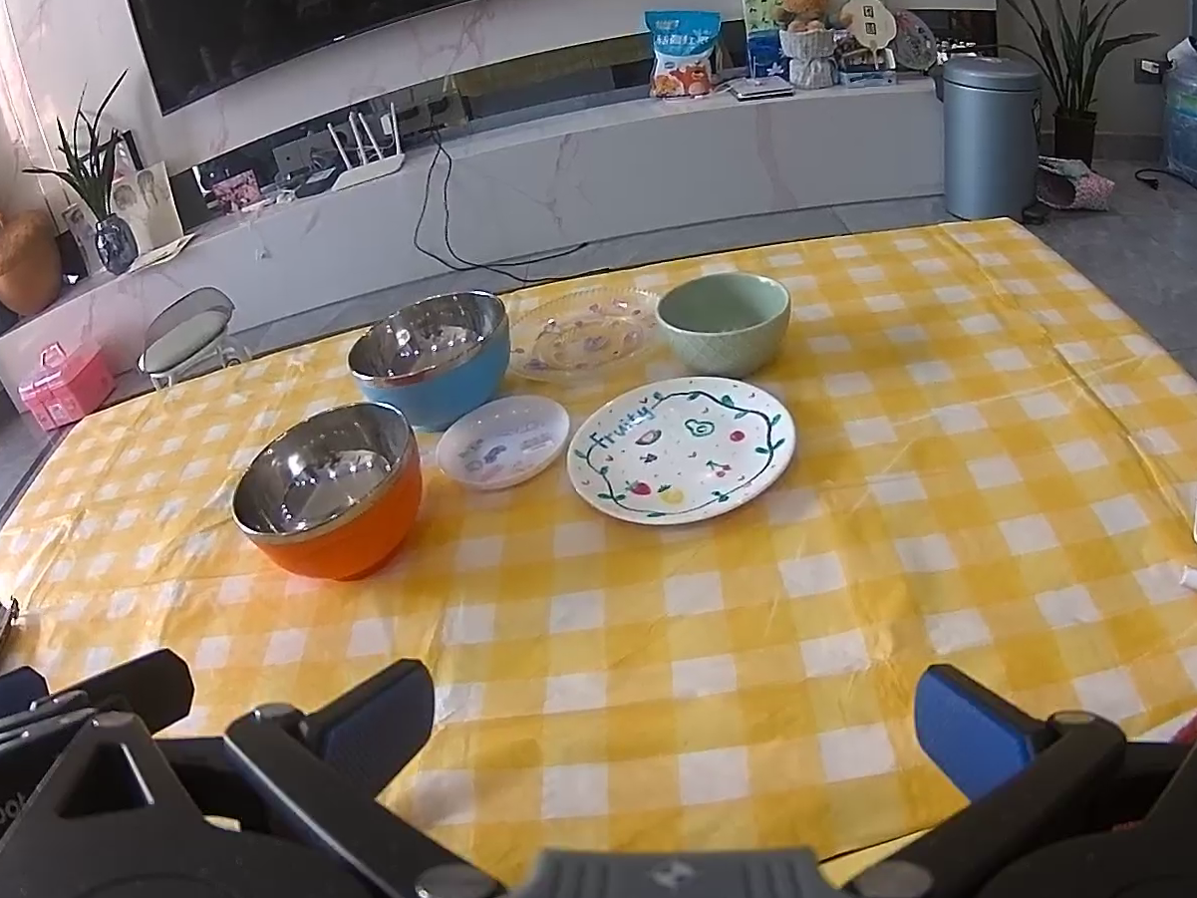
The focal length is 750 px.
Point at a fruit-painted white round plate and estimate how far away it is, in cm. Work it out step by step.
Pixel: (681, 448)
Opposite edges: (567, 474), (795, 428)
Span in pixels = √((795 − 567)² + (474 − 428)²) = 233 px
True span ≈ 15.0 cm
Distance from the camera = focal length × true span ÷ span in pixels = 750 × 15.0 ÷ 233 = 48.3 cm
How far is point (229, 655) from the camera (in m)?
0.415
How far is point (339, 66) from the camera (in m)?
1.681
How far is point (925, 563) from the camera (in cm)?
39.5
